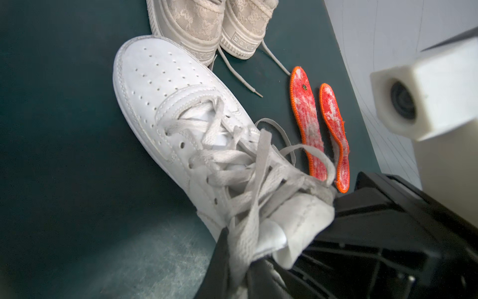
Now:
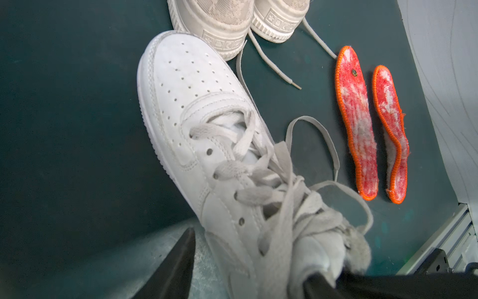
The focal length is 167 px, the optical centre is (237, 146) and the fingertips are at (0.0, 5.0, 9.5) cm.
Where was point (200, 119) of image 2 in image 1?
[171, 116]
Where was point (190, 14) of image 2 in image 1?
[170, 29]
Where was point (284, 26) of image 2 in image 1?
[246, 46]
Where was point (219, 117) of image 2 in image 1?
[189, 111]
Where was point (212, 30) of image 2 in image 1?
[188, 43]
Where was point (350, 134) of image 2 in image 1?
[303, 135]
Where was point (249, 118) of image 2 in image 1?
[217, 105]
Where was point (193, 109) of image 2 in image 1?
[165, 108]
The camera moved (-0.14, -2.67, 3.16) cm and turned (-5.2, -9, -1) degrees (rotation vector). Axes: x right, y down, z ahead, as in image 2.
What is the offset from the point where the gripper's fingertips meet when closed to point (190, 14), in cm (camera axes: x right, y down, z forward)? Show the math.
Match in image 1: (170, 29)
Lens distortion: small
Corrected for the turn = (170, 29) rotated by (5.2, 9, 1) degrees = (198, 11)
Disparity in x = 198 - 190 = 8 px, too small to triangulate
Depth ≈ 14.4 cm
Right of the camera ≈ -4.0 cm
Down from the camera ≈ -10.6 cm
From the fingertips = (right, down, depth) - fingertips = (-4.0, -10.6, 14.4) - (0.0, 5.0, 9.5) = (-4.0, -15.6, 4.9) cm
If I closed now, would that point be between the fingertips? no
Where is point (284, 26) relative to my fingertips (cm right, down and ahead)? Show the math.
Match in image 1: (246, 46)
Lens distortion: small
Corrected for the turn = (246, 46) rotated by (5.2, 9, 1) degrees = (276, 22)
Disparity in x = 276 - 284 = -8 px, too small to triangulate
Depth ≈ 19.7 cm
Right of the camera ≈ 5.5 cm
Down from the camera ≈ -13.2 cm
From the fingertips = (right, down, depth) - fingertips = (5.5, -13.2, 19.7) - (0.0, 5.0, 9.5) = (5.5, -18.2, 10.2) cm
If I closed now, would that point be between the fingertips? no
